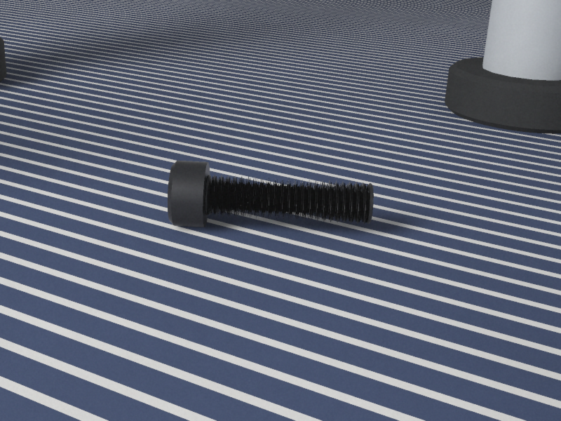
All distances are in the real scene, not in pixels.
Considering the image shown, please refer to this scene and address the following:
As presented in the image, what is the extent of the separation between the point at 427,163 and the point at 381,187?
0.06 meters

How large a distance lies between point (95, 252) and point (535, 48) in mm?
375

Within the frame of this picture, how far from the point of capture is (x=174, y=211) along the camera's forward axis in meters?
0.34

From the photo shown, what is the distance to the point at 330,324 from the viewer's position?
28.1cm

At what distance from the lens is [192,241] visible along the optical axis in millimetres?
344

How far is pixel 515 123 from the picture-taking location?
0.55 m

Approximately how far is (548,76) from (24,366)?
448mm

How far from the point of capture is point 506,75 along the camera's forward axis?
0.57 m

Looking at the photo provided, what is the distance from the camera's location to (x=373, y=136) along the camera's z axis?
1.712ft

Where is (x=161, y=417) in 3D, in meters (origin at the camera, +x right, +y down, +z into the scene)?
(-0.035, 0.062, 0.225)

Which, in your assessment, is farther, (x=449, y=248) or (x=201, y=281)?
(x=449, y=248)

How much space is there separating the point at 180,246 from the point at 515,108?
0.31m

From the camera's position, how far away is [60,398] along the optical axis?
231mm

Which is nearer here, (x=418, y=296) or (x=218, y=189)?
(x=418, y=296)

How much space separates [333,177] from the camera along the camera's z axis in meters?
0.44

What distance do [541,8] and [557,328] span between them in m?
0.33

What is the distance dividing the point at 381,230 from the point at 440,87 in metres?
0.35

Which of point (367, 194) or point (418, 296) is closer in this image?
point (418, 296)

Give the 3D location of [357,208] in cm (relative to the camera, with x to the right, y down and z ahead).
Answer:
(3.6, -0.1, 34.9)

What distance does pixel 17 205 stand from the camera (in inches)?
14.66

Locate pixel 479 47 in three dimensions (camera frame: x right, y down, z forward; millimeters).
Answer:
(241, -198, 914)
